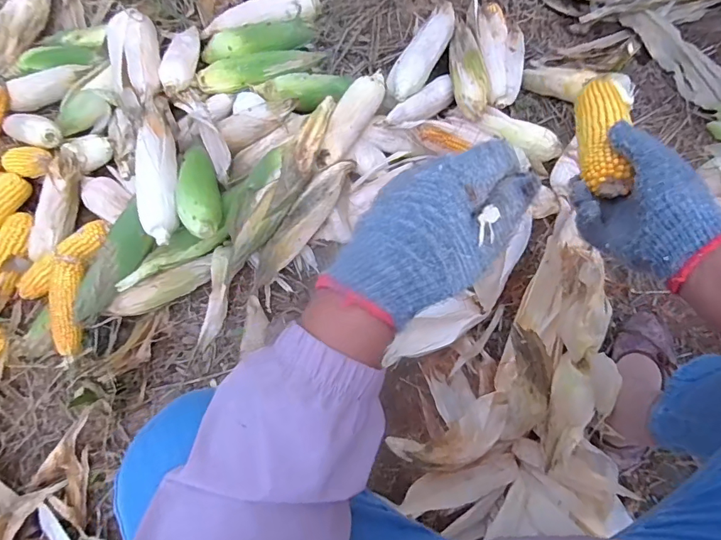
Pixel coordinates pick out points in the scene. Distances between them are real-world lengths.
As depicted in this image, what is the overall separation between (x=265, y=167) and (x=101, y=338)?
0.435 metres

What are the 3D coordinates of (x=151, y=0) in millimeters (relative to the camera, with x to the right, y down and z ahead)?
(-487, -631, 1038)

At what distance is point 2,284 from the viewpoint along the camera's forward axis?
85.5 centimetres

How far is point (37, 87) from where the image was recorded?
100.0 centimetres

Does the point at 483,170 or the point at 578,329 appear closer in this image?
the point at 483,170

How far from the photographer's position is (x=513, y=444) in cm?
67.0

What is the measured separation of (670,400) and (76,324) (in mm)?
922

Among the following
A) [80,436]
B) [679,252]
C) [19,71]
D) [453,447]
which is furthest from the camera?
[19,71]

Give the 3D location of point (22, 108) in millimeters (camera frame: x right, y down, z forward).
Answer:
(-765, -368, 1028)

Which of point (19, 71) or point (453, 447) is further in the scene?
point (19, 71)

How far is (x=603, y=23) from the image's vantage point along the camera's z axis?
94.4 cm

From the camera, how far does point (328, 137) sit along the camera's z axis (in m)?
0.791

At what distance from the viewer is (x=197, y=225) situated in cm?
69.1

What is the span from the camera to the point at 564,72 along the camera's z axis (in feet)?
2.759

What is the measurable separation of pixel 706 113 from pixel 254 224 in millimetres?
896

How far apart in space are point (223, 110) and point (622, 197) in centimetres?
80.6

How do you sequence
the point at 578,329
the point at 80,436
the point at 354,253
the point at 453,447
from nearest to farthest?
the point at 354,253
the point at 453,447
the point at 578,329
the point at 80,436

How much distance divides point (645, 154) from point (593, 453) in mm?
476

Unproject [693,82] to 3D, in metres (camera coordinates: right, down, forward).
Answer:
(0.682, -0.385, 0.861)

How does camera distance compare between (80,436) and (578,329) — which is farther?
(80,436)

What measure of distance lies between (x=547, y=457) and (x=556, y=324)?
0.203 meters

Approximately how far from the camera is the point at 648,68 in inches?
35.32

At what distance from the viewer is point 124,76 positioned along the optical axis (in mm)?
905
